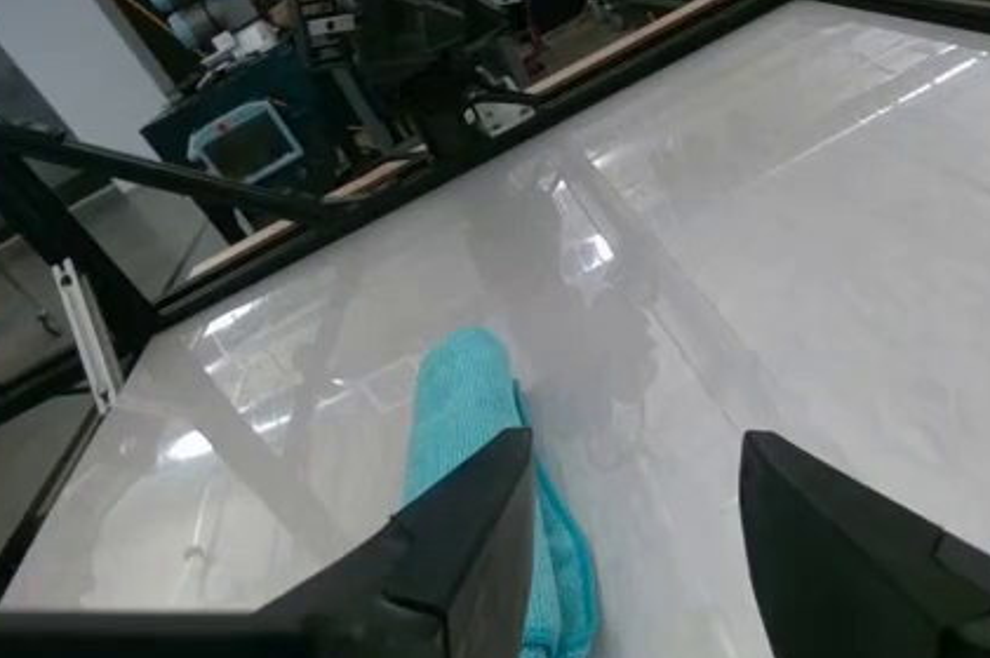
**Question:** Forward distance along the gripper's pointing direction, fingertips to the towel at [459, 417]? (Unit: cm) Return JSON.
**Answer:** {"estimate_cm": 20.6}

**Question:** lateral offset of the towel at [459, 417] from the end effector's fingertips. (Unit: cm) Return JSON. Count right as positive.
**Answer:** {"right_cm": -5.8}

